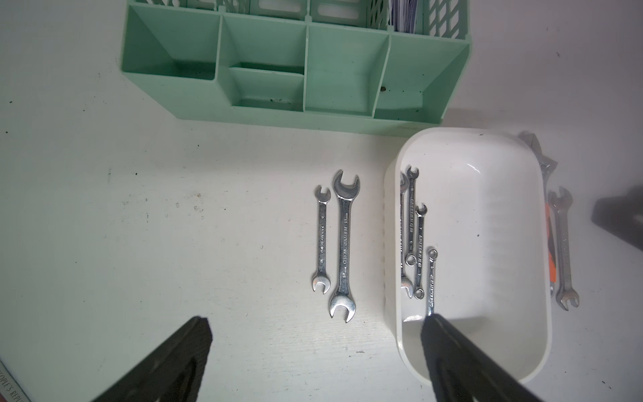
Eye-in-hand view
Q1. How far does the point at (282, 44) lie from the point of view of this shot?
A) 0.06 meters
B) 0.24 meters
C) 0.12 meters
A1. B

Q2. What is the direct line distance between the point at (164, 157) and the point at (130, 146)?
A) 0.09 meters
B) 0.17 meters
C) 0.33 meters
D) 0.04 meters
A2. D

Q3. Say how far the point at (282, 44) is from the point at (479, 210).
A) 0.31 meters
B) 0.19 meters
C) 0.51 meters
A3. A

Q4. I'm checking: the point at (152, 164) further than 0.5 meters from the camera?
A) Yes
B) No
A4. B

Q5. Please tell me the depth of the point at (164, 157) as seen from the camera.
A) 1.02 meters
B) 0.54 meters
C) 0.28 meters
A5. C

